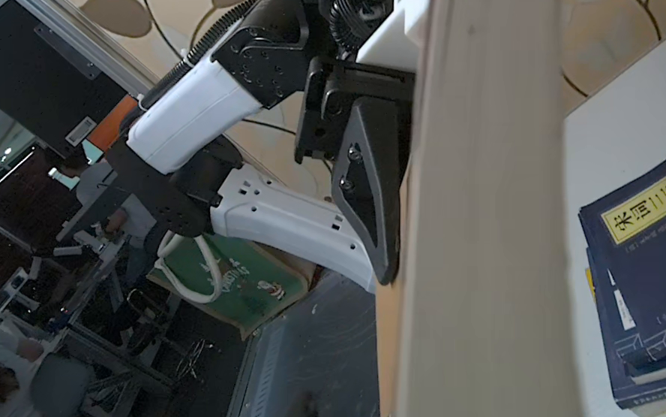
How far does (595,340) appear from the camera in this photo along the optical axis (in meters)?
0.47

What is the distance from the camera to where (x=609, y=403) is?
0.43 meters

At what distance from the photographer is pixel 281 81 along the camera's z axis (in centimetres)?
35.5

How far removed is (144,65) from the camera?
0.82 metres

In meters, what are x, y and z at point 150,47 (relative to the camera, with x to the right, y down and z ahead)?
(-0.282, -0.240, 0.795)

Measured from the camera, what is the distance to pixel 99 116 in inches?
37.16

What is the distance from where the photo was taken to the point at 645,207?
0.40 meters

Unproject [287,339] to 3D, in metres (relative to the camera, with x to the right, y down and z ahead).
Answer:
(-0.072, 0.204, 0.936)

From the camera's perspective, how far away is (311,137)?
28.8 cm

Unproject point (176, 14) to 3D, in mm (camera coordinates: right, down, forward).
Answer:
(-233, -277, 757)

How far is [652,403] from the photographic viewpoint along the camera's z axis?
39.9cm

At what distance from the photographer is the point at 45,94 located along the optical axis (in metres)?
0.89
